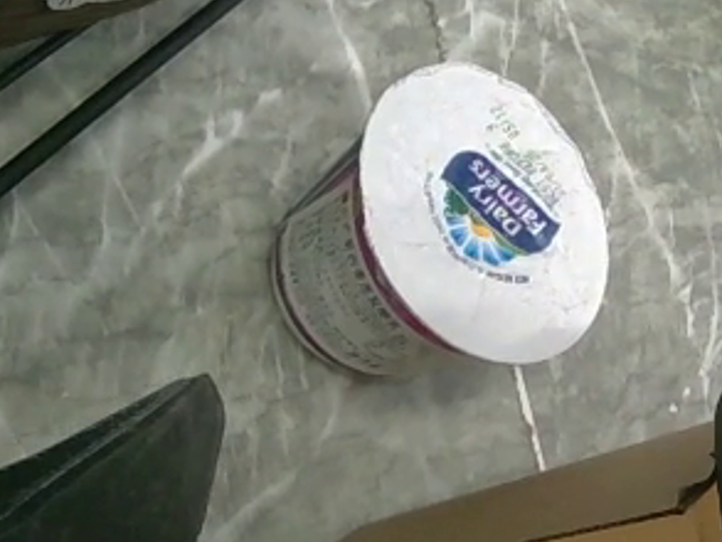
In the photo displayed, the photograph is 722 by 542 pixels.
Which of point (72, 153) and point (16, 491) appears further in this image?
point (72, 153)

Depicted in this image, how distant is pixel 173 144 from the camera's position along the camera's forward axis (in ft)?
0.846

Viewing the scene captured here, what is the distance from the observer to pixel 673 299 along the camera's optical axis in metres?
0.350

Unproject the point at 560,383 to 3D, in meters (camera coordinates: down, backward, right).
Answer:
(0.036, -0.307, 0.065)

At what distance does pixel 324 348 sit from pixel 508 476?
0.077 meters

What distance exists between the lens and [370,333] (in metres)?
0.226

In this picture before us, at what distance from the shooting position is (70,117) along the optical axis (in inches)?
9.52

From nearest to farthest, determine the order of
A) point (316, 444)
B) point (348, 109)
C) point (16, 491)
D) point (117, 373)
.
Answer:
point (16, 491) → point (117, 373) → point (316, 444) → point (348, 109)

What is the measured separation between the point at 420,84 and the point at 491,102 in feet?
0.074

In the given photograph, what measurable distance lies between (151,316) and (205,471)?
3.78 inches

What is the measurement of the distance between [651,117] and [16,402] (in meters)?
0.262

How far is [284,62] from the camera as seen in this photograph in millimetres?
285

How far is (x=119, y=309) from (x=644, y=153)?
217 millimetres

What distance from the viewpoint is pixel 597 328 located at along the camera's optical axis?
324 mm

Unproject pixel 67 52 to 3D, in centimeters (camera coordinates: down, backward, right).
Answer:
(-5.3, -24.9, -7.1)

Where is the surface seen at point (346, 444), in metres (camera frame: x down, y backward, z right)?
(0.046, -0.259, -0.003)

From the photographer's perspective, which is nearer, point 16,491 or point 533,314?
point 16,491

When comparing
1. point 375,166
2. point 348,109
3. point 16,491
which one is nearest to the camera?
point 16,491

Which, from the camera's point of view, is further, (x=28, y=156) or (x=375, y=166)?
(x=28, y=156)

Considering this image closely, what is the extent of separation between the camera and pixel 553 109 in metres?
0.343

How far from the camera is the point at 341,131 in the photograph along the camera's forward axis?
0.288 meters

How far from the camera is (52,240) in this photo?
0.234 meters

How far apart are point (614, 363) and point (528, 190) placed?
0.116 meters
